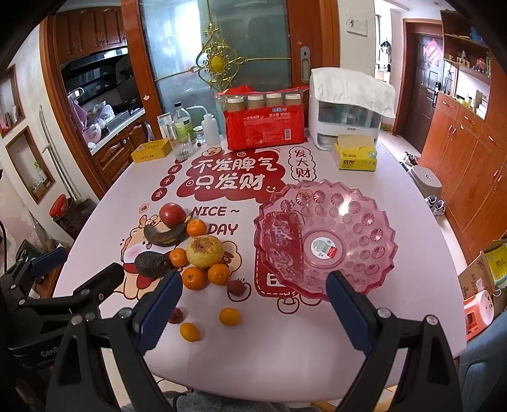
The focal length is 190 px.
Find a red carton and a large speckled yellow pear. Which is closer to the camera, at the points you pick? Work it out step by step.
Red carton: at (279, 125), depth ≈ 61.4 cm
Large speckled yellow pear: at (205, 251), depth ≈ 33.7 cm
Comparison: 33.7 < 61.4
Closer: large speckled yellow pear
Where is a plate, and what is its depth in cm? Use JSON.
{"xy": [314, 229], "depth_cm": 41.1}
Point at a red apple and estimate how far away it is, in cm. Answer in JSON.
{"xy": [171, 213], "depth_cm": 41.4}
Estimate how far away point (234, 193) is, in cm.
51.8
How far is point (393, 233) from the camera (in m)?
0.301
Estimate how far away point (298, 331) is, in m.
0.277
